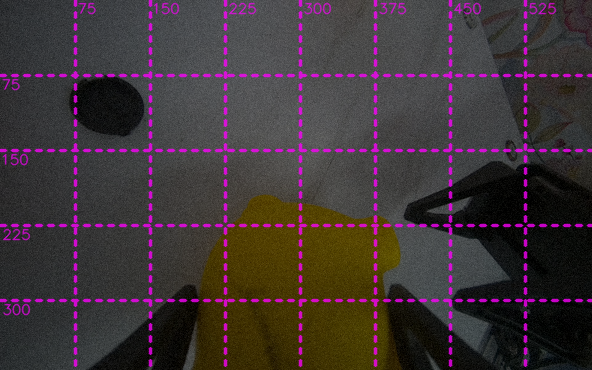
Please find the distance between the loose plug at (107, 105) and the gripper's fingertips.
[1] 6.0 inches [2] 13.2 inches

[1]

